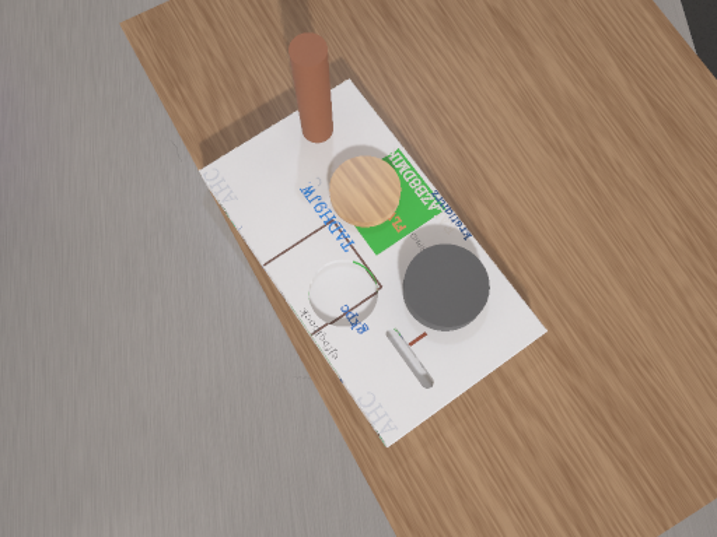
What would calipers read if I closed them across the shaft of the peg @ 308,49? 14 millimetres
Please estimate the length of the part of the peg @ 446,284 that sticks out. 9 millimetres
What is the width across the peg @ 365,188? 31 millimetres
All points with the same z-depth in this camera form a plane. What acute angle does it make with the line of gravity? 74 degrees
